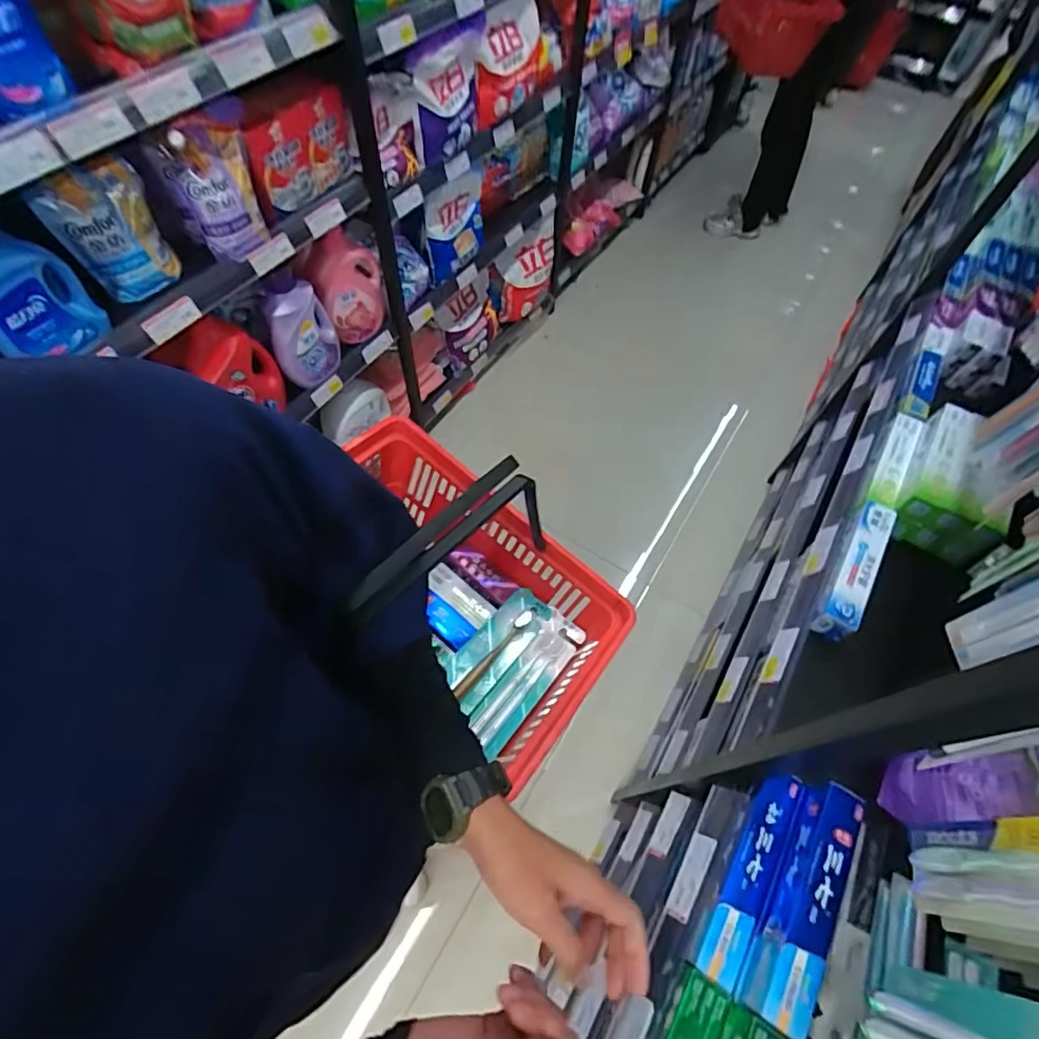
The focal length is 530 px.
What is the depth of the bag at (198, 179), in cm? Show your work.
Edges: (179, 119), (249, 254)
Actual size: about 25.8 cm
Size in the image = sqrt((249 - 179)^2 + (254 - 119)^2) = 152 px
Distance from the camera = focal length * actual size / size in the image = 530 * 25.8 / 152 = 90.0 cm
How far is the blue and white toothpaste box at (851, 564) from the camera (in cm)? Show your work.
Edges: (877, 502), (831, 638)
Actual size: about 21.5 cm
Size in the image = sqrt((877 - 831)^2 + (638 - 502)^2) = 144 px
Distance from the camera = focal length * actual size / size in the image = 530 * 21.5 / 144 = 79.1 cm
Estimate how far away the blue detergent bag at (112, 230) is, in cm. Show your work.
Edges: (68, 169), (143, 301)
Actual size: about 24.2 cm
Size in the image = sqrt((143 - 68)^2 + (301 - 169)^2) = 152 px
Distance from the camera = focal length * actual size / size in the image = 530 * 24.2 / 152 = 84.4 cm
